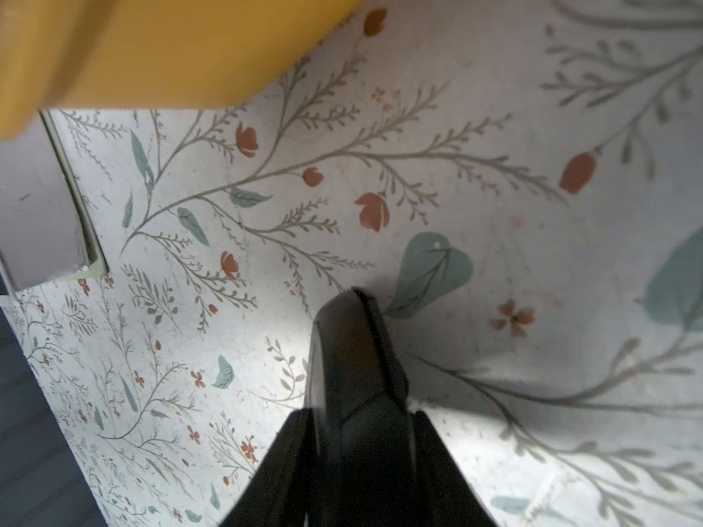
camera to point (x=690, y=508) distance pls
(in inches) Roughly is fine. Return JSON. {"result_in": 3}
camera to point (x=305, y=500) distance pls
(in inches) Roughly is fine. Return JSON. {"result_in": 3}
camera to point (x=520, y=340) distance pls
(in inches) Roughly is fine. Return JSON. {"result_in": 3}
camera to point (x=484, y=439) distance pls
(in inches) Roughly is fine. Return JSON. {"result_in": 4}
